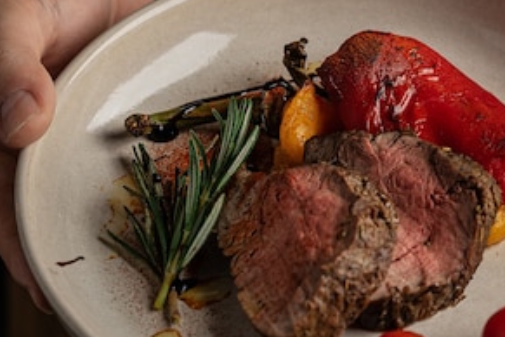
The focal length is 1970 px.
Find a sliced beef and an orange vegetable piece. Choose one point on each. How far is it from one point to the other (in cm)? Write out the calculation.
Sliced beef: at (306, 252), depth ≈ 70.3 cm
Orange vegetable piece: at (304, 122), depth ≈ 75.1 cm
Offset across the image ≈ 4.3 cm
Depth offset = 75.1 - 70.3 = 4.8 cm
Straight-line distance = √(offset across the image² + depth offset²) = √(4.3² + 4.8²) = 6.4 cm
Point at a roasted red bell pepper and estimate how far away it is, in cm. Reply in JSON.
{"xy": [427, 103], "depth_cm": 75.0}
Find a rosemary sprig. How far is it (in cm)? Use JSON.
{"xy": [183, 200], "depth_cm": 71.3}
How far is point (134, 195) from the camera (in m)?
0.728
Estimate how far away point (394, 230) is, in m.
0.711
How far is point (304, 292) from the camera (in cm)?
66.9
